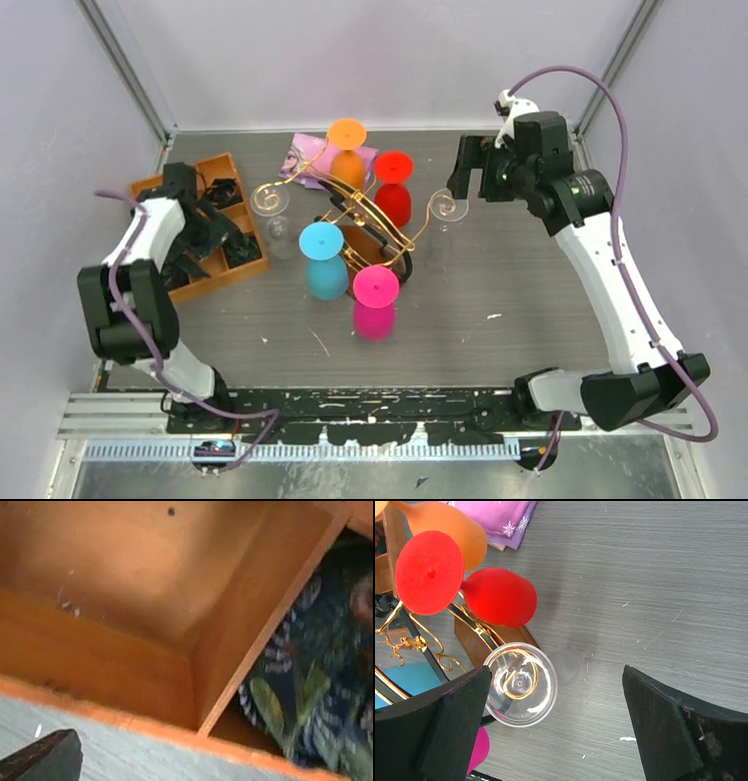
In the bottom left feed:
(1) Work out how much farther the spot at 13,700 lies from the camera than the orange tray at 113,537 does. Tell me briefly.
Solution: Around 4.3 centimetres, I think.
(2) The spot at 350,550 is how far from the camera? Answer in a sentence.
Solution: I'd say 15.2 centimetres.
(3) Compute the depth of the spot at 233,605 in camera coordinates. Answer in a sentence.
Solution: Its depth is about 17.4 centimetres.
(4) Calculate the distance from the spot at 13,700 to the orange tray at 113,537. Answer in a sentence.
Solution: I get 8.6 centimetres.
